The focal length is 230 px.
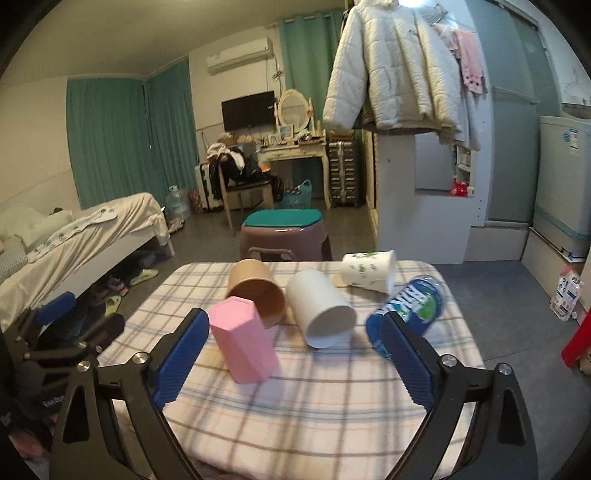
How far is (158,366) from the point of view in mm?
64

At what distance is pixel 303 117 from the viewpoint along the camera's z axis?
2322mm

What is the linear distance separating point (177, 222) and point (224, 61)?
2.160 m

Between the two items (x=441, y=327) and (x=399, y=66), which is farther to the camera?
(x=399, y=66)

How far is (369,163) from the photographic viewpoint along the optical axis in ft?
6.330

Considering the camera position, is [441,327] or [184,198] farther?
[184,198]

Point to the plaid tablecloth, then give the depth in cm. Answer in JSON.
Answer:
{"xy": [333, 398], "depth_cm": 20.6}

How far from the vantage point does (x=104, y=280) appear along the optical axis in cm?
124.5

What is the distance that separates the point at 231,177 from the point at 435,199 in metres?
1.549

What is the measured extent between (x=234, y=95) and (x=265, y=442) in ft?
10.515

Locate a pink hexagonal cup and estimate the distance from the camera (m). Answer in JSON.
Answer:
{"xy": [243, 342], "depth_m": 0.208}

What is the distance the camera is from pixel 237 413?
7.72 inches

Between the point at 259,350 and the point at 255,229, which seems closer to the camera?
the point at 259,350

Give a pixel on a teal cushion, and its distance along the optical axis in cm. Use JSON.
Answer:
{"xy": [283, 218], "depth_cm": 87.7}

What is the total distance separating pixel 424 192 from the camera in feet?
3.566

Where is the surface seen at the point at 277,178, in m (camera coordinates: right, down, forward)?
(-0.149, -0.564, 1.799)

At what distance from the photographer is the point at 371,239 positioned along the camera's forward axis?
1.684 metres

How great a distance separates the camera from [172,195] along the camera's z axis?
8.399 feet

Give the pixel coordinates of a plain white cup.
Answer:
(321,313)

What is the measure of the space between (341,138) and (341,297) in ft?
7.192

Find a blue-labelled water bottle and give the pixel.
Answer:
(406, 313)

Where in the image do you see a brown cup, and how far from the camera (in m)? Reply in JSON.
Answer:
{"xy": [259, 295], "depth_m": 0.386}

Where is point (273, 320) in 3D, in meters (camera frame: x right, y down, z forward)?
(-0.032, 0.107, 0.321)
